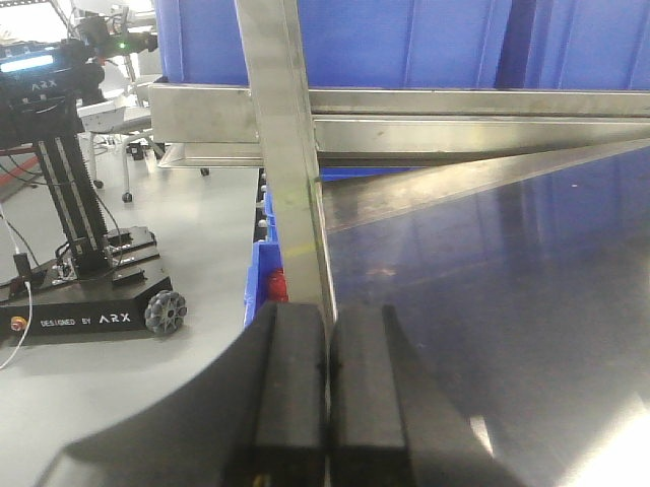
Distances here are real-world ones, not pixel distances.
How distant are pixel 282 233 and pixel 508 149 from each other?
30.7 centimetres

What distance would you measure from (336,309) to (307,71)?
36.7cm

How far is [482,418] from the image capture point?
0.855ft

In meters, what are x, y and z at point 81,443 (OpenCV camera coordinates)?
(-0.028, 0.027, 0.062)

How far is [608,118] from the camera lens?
2.130ft

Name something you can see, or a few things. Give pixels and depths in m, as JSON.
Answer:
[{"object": "shelf post", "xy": [289, 174], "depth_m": 0.570}]

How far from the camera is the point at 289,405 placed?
0.08 meters

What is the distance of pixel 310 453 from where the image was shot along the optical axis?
73mm

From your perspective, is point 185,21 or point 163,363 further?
point 163,363

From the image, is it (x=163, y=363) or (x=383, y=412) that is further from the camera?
(x=163, y=363)

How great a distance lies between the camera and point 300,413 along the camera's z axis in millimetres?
79

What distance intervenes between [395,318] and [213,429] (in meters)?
0.05

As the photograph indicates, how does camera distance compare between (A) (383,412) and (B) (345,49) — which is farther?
(B) (345,49)

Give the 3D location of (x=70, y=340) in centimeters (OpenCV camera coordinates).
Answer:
(-81.8, 39.8, 171.3)

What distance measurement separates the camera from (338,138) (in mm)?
622

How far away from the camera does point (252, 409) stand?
7.5 centimetres

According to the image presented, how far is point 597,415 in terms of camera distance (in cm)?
25.7

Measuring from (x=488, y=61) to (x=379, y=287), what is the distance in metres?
0.41
